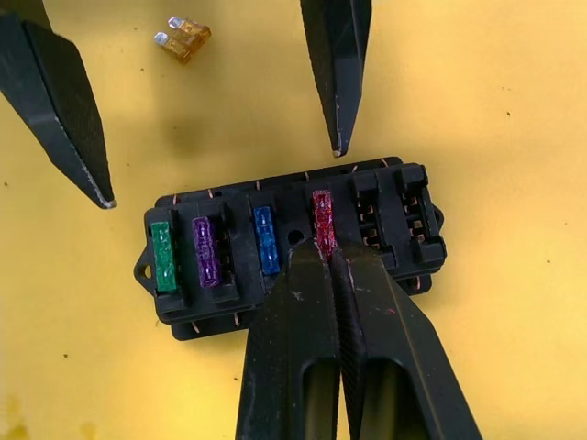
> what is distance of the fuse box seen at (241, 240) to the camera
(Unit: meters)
Around 0.118m.
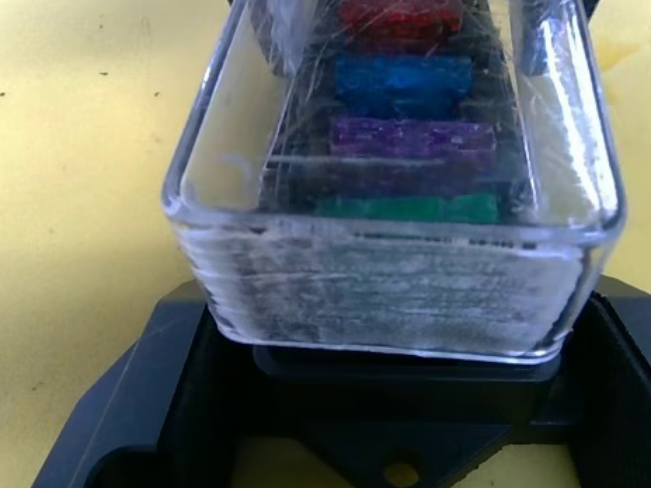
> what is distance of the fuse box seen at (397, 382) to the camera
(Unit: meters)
Around 0.066m.
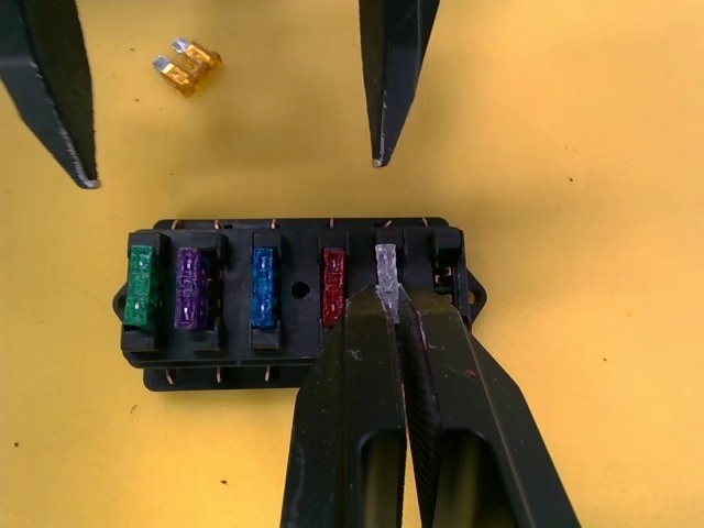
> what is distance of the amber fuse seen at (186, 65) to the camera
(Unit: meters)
Around 0.145m.
